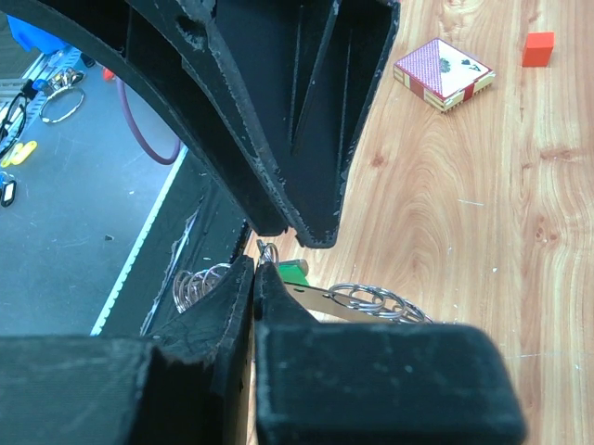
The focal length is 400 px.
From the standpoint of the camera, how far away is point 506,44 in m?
0.487

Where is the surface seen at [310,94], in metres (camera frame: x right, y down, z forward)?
(0.004, -0.037, 0.116)

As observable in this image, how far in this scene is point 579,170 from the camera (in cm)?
38.5

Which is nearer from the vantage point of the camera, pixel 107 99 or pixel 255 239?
pixel 255 239

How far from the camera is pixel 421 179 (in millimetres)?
419

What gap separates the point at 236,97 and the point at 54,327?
44.3 centimetres

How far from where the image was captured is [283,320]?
3.49 inches

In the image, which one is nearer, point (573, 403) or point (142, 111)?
point (573, 403)

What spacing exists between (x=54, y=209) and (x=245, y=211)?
0.496 m

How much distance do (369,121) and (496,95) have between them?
13.8 cm

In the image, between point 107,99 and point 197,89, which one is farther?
point 107,99

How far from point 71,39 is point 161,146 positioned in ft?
1.433

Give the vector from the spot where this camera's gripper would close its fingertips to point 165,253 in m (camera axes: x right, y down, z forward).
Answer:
(-0.134, 0.018, 0.295)

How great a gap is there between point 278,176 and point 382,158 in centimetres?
34.7

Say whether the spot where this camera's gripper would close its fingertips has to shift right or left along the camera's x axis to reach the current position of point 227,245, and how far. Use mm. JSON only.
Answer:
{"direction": "left", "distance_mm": 61}

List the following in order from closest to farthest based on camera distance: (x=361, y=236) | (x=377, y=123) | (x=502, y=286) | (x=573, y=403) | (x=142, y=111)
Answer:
1. (x=573, y=403)
2. (x=502, y=286)
3. (x=361, y=236)
4. (x=377, y=123)
5. (x=142, y=111)

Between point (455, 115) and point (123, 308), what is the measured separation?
1.383 ft

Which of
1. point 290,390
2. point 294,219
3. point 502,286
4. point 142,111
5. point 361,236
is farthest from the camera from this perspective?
point 142,111

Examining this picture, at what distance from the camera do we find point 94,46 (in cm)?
11.8

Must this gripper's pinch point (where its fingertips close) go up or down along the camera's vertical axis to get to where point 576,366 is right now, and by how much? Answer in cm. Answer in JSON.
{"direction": "down", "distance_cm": 9.0}

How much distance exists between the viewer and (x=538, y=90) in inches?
17.40

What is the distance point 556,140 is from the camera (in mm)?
406

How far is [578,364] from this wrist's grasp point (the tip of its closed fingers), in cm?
28.8

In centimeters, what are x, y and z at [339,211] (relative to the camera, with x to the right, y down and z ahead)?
(1.4, -0.4, 13.8)

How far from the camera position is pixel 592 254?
0.344 m

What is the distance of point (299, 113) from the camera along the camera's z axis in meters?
0.117

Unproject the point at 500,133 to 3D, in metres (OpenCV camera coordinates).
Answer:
(0.211, -0.092, 0.425)
